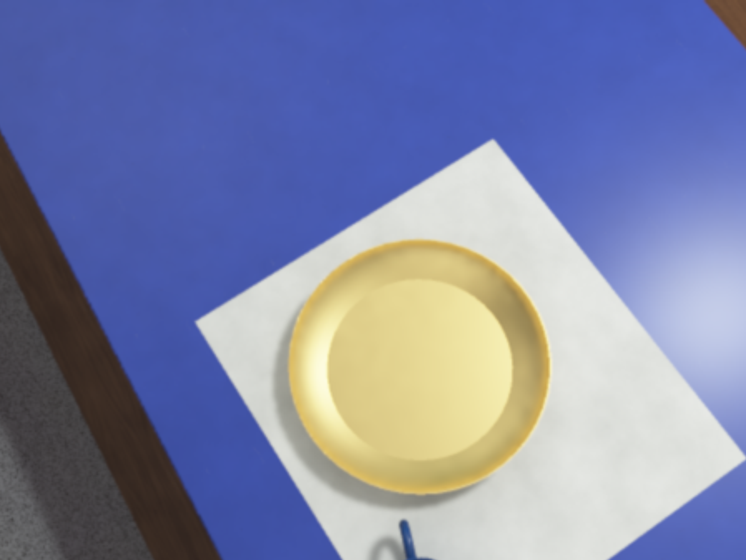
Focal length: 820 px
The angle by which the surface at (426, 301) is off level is 0°.
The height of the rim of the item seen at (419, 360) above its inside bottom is 2.8 centimeters.
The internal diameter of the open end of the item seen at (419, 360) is 27.0 centimeters.
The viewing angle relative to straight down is 20°.
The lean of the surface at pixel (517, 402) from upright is 64°.
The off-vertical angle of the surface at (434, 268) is 63°.
